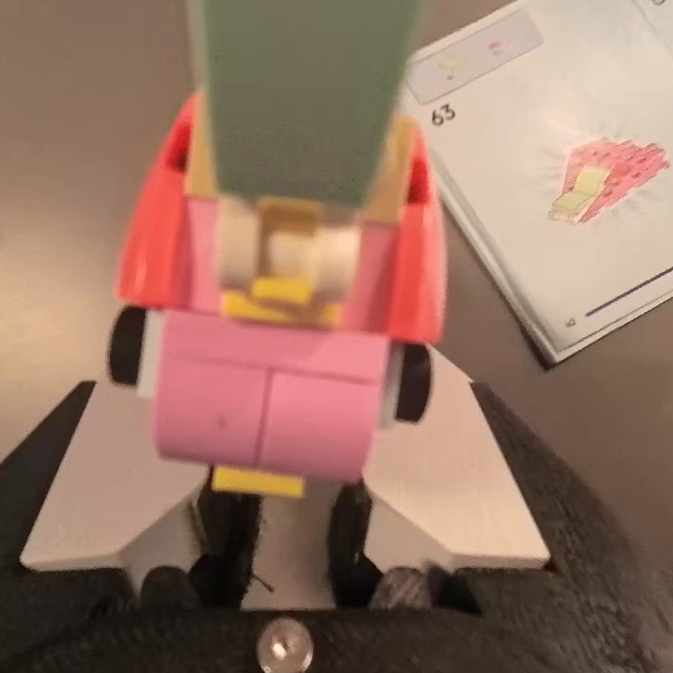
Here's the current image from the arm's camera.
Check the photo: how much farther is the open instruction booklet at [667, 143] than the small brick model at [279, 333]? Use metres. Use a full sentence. The extra depth of the open instruction booklet at [667, 143] over the small brick model at [279, 333] is 0.129 m.
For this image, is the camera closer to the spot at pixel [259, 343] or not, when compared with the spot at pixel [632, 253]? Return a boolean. True
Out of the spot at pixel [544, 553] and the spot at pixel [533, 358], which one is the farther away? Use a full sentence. For the spot at pixel [544, 553] versus the spot at pixel [533, 358], the deeper object is the spot at pixel [533, 358].
